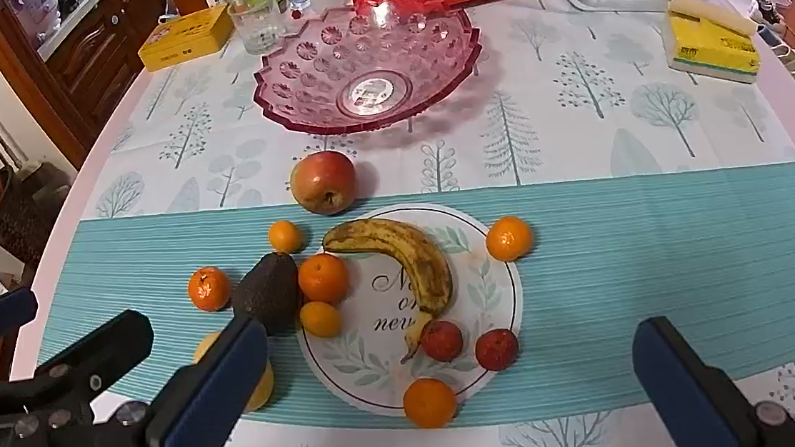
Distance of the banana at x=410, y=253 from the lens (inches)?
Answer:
14.7
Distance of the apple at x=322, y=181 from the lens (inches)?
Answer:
15.7
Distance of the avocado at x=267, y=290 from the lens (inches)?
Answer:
13.5
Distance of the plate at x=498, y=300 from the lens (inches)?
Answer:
14.6
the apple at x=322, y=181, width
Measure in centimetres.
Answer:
6.8
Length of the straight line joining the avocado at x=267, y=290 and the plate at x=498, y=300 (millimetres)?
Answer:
199
